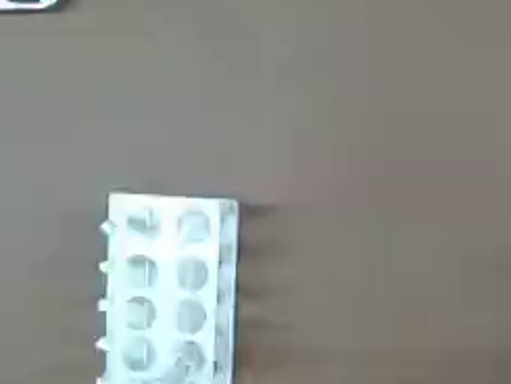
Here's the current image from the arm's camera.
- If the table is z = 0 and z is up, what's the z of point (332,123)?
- 0.0 cm
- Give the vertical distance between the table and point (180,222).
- 9.6 cm
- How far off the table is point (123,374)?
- 9.7 cm
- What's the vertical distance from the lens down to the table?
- 64.0 cm
